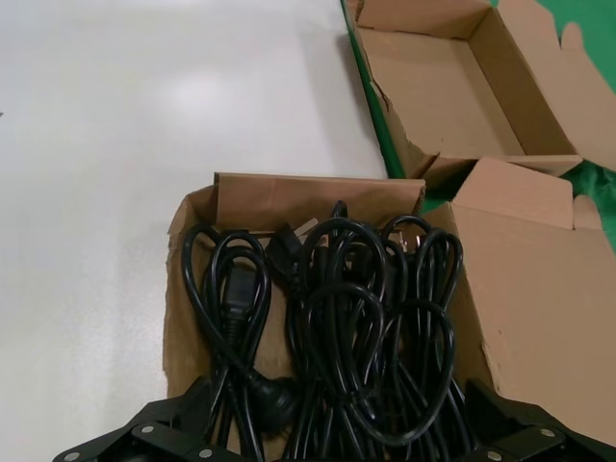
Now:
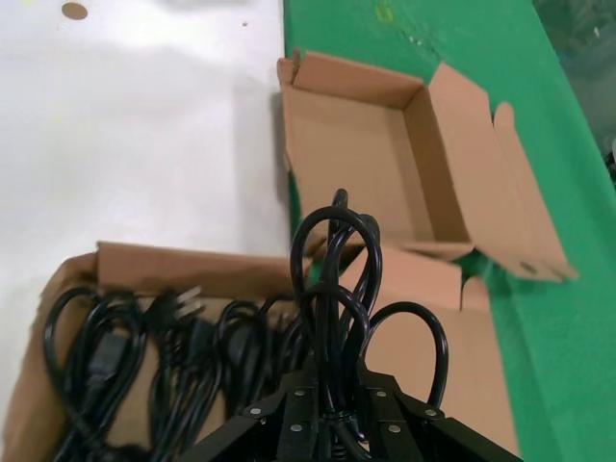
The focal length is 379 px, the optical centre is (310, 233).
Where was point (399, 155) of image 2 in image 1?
[475, 84]
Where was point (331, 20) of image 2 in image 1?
out of view
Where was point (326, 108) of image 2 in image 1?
[393, 44]
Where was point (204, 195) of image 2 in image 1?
[293, 137]
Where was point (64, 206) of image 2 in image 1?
[161, 157]
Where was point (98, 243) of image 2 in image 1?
[216, 175]
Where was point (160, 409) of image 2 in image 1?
[300, 342]
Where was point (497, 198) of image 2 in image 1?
[585, 116]
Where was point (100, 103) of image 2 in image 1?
[175, 59]
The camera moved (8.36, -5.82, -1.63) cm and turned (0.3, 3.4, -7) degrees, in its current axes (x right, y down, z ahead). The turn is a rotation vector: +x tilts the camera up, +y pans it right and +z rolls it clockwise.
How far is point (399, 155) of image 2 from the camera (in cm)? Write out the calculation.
In image 1: (475, 84)
Lens distortion: small
With the camera's turn undone = (475, 84) rotated by (-0.3, -3.4, 7) degrees = (465, 109)
Disparity in x = 465 - 399 = 66 px
Pixels from centre = 465 - 310 = 155 px
Depth = (focal length · move right - pixels from centre · move ahead) / disparity = (379 · 8.36 - 155 · (-1.63)) / 66 = (3168.44 - (-252.65)) / 66 = 3421.09 / 66 = 51.8 cm
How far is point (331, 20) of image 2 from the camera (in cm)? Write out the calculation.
In image 1: out of view, so can't triangulate
Estimated depth ≈ 58.0 cm
